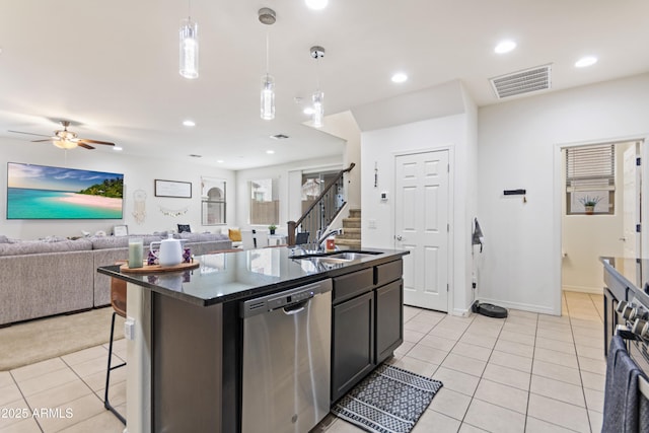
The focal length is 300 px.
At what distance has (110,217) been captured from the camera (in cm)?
732

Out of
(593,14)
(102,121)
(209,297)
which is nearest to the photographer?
(209,297)

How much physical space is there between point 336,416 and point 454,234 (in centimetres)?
271

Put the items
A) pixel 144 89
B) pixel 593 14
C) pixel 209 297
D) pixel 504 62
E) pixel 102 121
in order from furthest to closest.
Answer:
1. pixel 102 121
2. pixel 144 89
3. pixel 504 62
4. pixel 593 14
5. pixel 209 297

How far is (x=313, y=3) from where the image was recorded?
7.23ft

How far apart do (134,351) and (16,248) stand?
10.3 feet

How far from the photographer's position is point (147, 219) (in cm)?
799

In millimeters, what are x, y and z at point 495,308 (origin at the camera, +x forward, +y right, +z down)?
(3914, 2193, 1184)

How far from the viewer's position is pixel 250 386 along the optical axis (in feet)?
4.44

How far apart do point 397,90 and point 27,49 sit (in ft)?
12.4

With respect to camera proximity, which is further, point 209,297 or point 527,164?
point 527,164

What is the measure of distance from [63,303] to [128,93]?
2.71 metres

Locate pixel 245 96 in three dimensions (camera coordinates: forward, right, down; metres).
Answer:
(4.00, -1.03, -1.57)

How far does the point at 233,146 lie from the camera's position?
681cm

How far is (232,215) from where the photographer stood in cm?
1018

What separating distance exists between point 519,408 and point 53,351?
3822 millimetres

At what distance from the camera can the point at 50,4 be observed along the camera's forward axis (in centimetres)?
223

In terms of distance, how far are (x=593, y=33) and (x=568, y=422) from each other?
302cm

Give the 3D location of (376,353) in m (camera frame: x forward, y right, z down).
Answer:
(2.34, 0.40, 1.05)

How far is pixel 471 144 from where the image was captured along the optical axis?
158 inches

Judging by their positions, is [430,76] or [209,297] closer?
[209,297]

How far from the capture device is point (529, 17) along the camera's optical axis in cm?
239
